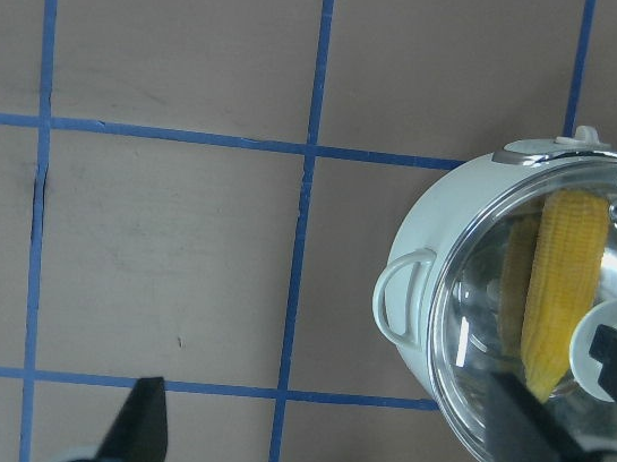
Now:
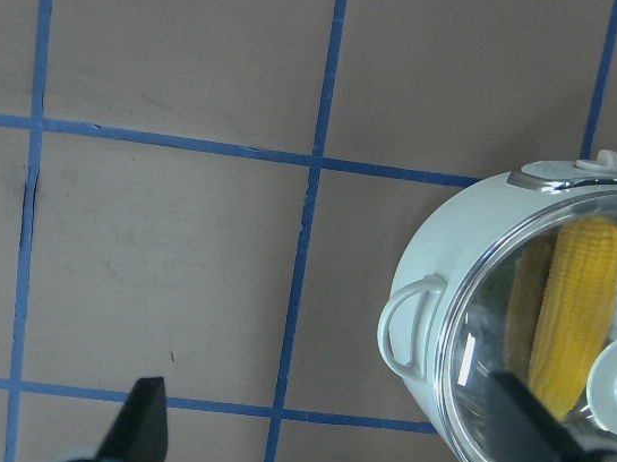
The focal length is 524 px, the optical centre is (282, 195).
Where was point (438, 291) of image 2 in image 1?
[428, 262]
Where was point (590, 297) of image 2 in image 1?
[574, 265]
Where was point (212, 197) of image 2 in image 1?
[212, 187]
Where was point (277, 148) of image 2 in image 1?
[273, 138]
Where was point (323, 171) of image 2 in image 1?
[317, 159]
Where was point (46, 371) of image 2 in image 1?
[59, 360]
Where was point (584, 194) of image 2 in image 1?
[563, 164]
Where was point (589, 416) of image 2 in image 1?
[575, 382]
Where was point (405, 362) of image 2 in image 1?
[401, 333]
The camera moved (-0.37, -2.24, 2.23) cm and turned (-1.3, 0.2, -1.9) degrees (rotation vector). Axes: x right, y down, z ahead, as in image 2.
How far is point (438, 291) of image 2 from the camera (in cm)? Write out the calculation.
In image 1: (428, 262)
Lens distortion: small
With the camera's turn undone = (428, 262) rotated by (1.3, -0.2, 1.9) degrees = (424, 255)
Parallax in y = 255 - 291 = -36 px
Pixels from centre = 255 - 195 = 60 px
Depth = (focal length * move down - pixels from centre * move ahead) / parallax = (524 * (-2.24) - 60 * 2.23) / (-36) = (-1173.76 - 133.8) / (-36) = -1307.56 / (-36) = 36.3 cm
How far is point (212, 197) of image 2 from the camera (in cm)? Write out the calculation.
In image 1: (212, 187)
Lens distortion: small
With the camera's turn undone = (212, 187) rotated by (1.3, -0.2, 1.9) degrees = (211, 173)
Parallax in y = 173 - 197 = -24 px
Pixels from centre = 173 - 195 = -22 px
Depth = (focal length * move down - pixels from centre * move ahead) / parallax = (524 * (-2.24) - (-22) * 2.23) / (-24) = (-1173.76 - (-49.06)) / (-24) = -1124.7 / (-24) = 46.9 cm
